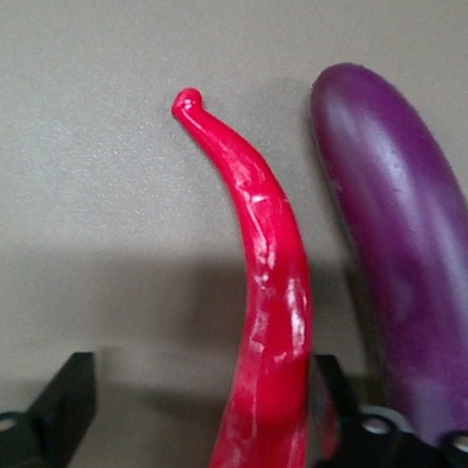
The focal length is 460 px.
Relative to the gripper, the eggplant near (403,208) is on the right.
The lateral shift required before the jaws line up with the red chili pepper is twenty millimetres to the right.
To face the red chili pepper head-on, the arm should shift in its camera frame down.
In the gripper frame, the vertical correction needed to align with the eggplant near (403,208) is sixty millimetres up.
